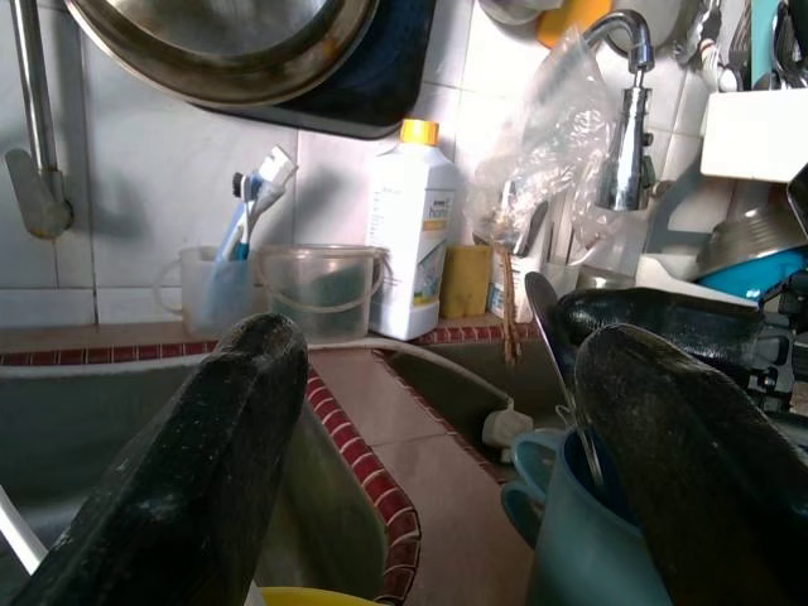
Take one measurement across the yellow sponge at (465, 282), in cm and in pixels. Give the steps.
True size ≈ 8.9 cm
Endpoints: (463, 316), (468, 247)
Size in the image = √((468 − 463)² + (316 − 247)²) = 69 px
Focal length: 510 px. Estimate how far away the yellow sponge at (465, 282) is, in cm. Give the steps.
Depth = focal length × true size ÷ size in the image = 510 × 8.9 ÷ 69 = 65.8 cm
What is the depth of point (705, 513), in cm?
6.6
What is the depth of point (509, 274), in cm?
64.1
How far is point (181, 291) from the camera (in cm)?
51.7
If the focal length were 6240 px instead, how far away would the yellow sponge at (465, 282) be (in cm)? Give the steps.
Depth = focal length × true size ÷ size in the image = 6240 × 8.9 ÷ 69 = 804.9 cm
